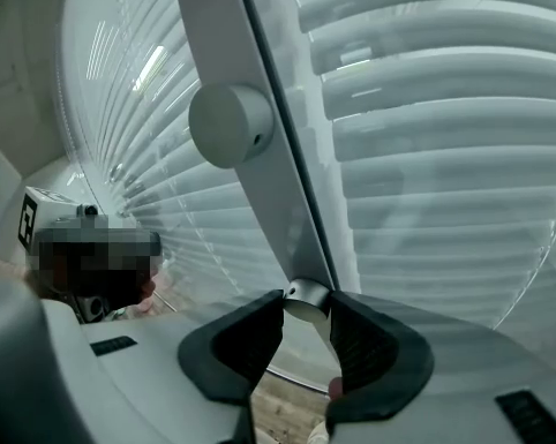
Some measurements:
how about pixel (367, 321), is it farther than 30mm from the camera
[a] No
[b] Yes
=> b
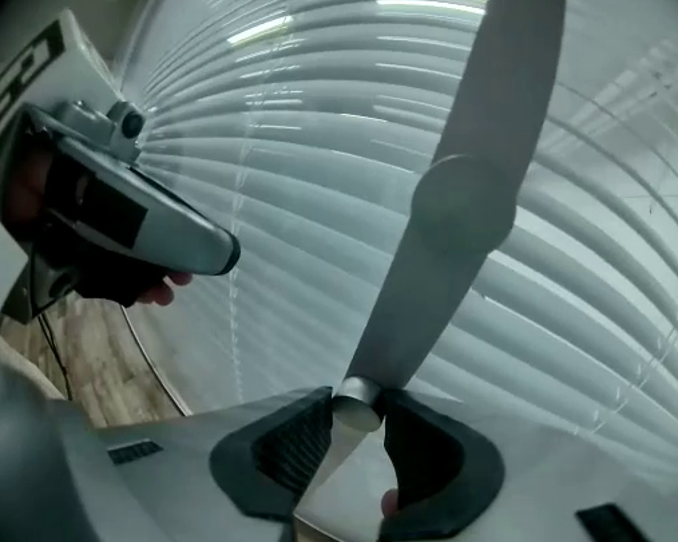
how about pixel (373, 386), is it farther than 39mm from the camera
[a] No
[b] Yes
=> b
